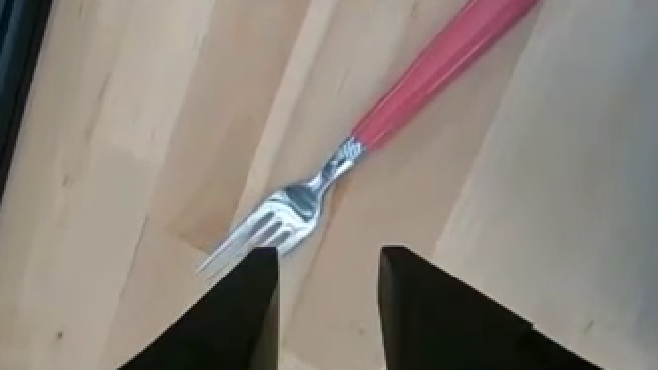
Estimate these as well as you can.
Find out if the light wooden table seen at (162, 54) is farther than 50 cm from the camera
no

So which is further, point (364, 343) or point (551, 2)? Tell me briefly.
Point (364, 343) is more distant.

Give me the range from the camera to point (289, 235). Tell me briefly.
30.9 cm or so.

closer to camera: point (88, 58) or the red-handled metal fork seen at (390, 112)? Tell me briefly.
Going with the red-handled metal fork seen at (390, 112).

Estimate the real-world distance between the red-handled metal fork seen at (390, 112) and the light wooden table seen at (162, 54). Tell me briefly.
The distance is about 12.4 cm.

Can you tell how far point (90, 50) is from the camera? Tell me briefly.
33.5 cm or so.

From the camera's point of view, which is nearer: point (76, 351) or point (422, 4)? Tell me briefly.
The closer one is point (422, 4).

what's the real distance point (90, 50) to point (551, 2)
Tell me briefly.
I get 22.9 cm.

